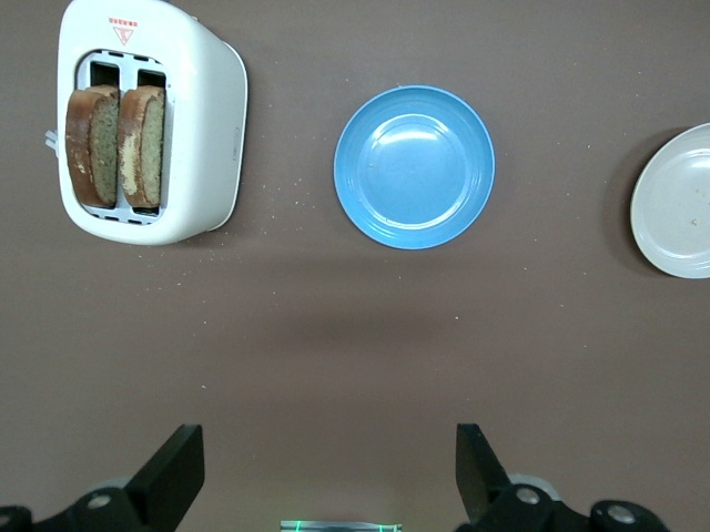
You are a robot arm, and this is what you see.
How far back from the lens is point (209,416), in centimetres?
Maybe 64.2 cm.

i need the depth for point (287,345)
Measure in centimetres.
I'd estimate 61.4 cm.

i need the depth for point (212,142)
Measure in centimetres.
Point (212,142) sits about 42.7 cm away.

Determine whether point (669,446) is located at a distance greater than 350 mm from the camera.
Yes.

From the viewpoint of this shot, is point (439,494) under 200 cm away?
Yes.

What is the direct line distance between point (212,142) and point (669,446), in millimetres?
Just about 770 mm.

